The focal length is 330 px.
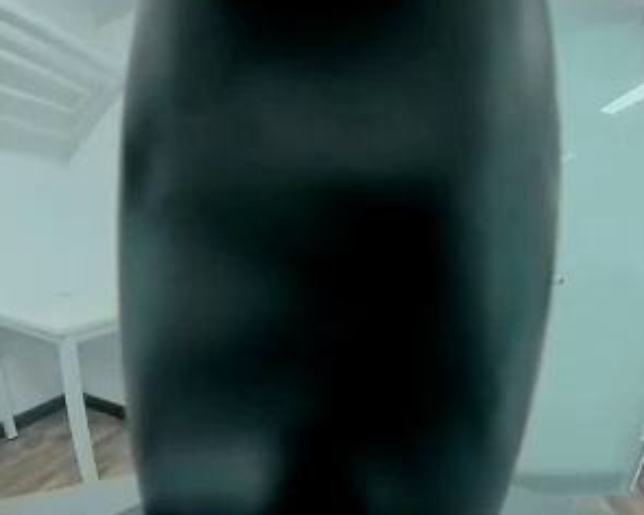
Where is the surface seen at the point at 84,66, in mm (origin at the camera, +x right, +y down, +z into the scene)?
(-1255, -1064, 1409)

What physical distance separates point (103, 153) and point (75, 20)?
3.064 feet

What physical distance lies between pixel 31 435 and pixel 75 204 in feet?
4.621

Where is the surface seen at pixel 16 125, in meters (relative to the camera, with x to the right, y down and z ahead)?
(-1.672, -0.779, 1.355)

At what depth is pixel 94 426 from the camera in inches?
61.04

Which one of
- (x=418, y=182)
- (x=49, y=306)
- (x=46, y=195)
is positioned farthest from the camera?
(x=46, y=195)

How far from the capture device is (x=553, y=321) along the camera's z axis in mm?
1169

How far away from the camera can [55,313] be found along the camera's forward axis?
4.075 feet

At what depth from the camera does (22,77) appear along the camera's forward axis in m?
1.321

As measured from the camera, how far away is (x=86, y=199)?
1679 millimetres

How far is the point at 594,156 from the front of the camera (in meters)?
1.117

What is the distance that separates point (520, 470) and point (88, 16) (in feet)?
11.493

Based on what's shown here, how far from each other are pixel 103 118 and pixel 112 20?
2.347ft

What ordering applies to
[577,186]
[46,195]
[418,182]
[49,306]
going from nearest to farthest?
[418,182], [577,186], [49,306], [46,195]

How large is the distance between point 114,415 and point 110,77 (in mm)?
2054

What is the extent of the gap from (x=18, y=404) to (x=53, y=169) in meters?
1.438

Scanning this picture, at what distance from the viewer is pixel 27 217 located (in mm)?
1472

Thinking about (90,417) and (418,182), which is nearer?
(418,182)

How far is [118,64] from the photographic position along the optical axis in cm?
153.5

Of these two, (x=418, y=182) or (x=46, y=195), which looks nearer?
(x=418, y=182)

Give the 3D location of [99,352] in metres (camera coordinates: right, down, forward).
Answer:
(-1.355, 0.563, 1.700)

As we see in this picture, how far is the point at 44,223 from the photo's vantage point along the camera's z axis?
5.204 feet
